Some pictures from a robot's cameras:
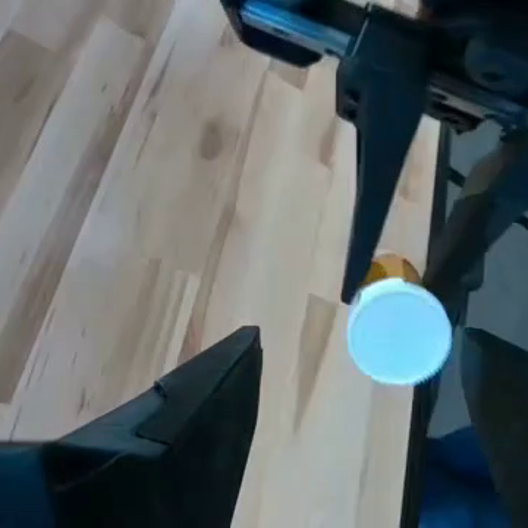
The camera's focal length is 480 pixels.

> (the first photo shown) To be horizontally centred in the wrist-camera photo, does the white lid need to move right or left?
left
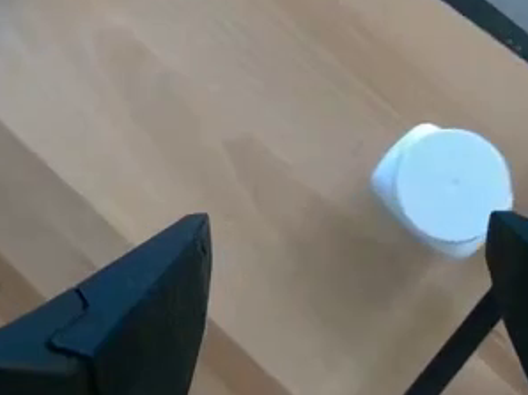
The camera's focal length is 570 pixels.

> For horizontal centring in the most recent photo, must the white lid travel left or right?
left
